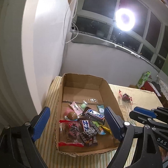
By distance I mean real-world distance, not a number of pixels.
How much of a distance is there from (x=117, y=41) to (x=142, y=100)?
0.654m

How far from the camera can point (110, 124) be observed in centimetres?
8.7

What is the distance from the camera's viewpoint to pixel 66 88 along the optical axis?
30.0 centimetres

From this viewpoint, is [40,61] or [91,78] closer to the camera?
[40,61]

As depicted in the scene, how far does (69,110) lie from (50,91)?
112 mm

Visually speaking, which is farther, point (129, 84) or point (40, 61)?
point (129, 84)

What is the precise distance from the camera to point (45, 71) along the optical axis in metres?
0.210

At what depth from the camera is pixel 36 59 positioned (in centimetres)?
12.7

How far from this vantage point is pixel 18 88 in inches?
3.63

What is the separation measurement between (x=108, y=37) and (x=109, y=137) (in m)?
1.556

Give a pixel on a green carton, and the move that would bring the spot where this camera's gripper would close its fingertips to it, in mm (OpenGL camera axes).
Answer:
(143, 80), offset (885, 98, -795)

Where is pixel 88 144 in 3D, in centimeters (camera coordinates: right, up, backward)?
(1.5, -14.3, -15.1)

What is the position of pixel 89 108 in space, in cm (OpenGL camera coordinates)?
(1.9, -7.9, -24.8)

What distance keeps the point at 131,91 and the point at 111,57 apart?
1.524ft

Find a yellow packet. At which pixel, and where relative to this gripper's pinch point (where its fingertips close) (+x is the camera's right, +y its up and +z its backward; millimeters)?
[105,128], offset (74, -83, -59)

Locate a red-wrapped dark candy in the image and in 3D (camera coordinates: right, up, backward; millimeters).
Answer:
[126,97], at (193, -58, -323)

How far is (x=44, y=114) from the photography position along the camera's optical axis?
8.6cm

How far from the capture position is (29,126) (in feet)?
0.190

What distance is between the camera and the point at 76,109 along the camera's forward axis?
9.32 inches

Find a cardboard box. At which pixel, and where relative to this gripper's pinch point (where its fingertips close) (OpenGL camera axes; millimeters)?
(109, 93), offset (102, 6, -139)

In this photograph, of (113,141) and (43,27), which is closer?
(43,27)

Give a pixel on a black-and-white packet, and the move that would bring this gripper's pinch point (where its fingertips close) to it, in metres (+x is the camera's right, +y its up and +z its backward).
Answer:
(88, 133), offset (0.024, -0.079, -0.032)
